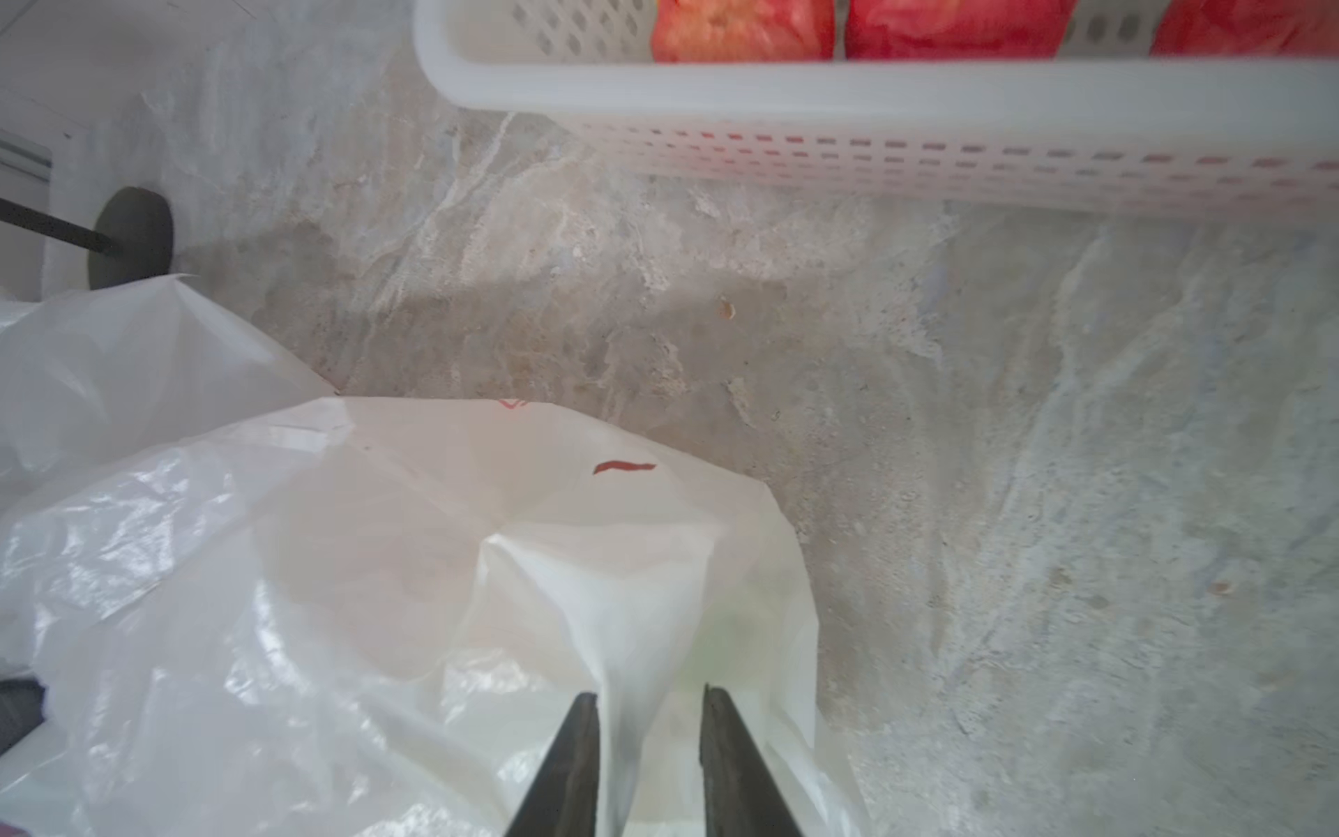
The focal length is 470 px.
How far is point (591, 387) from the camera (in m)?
0.263
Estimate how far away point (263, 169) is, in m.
0.398
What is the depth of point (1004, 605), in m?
0.183
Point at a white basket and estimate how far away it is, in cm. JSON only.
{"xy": [1127, 134], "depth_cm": 9.9}
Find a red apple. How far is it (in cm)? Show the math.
Pixel: (704, 30)
Endpoints: (653, 31), (835, 31)
Size in pixels = 835 - 653 = 182 px
True size ≈ 6.8 cm
Distance = focal length · true size / size in pixels = 470 · 6.8 / 182 = 17.6 cm
